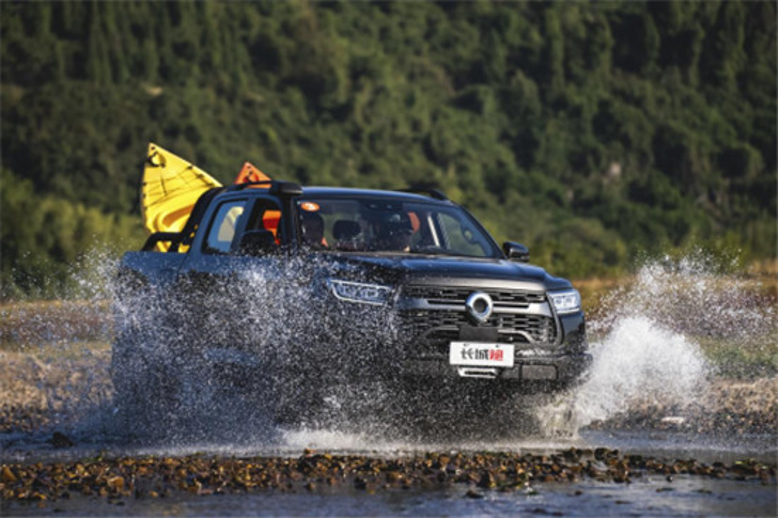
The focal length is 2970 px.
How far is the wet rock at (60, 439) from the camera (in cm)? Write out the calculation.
Endpoints: (47, 441), (73, 441)
Physical size ≈ 19.4 cm
Size in pixels = 73 - 47 = 26 px
Distance = focal length × physical size / size in pixels = 2970 × 19.4 / 26 = 2216.1 cm
